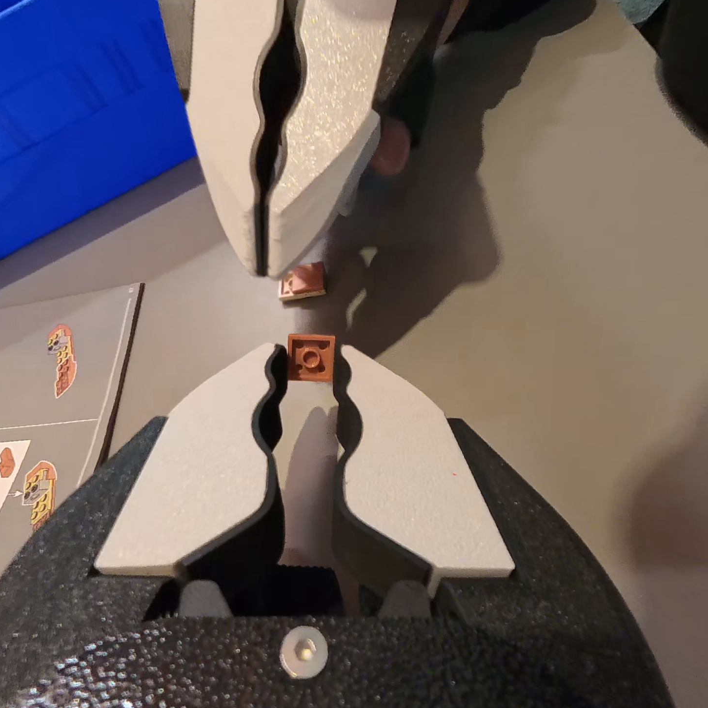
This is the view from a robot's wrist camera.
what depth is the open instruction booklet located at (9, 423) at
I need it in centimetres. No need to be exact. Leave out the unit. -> 19
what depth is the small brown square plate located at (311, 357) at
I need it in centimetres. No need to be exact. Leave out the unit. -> 14
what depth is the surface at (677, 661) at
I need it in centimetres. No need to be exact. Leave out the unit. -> 12
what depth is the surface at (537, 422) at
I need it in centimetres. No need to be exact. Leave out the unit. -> 16
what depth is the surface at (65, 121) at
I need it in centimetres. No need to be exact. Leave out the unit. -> 22
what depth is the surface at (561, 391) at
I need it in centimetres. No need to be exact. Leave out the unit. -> 16
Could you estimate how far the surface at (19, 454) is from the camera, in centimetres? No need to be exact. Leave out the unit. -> 18
